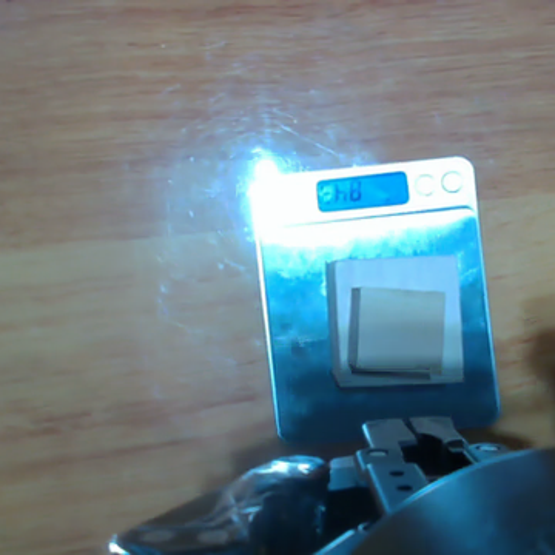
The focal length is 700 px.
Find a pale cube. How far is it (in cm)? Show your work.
Pixel: (396, 318)
Edges: (351, 328), (443, 334)
Apparent size = √((443 − 351)² + (334 − 328)²) = 92 px
True size ≈ 3.3 cm
Distance = focal length × true size ÷ apparent size = 700 × 3.3 ÷ 92 = 25.1 cm
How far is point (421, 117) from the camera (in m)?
0.34
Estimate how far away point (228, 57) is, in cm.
33.9
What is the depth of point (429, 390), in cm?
32.5
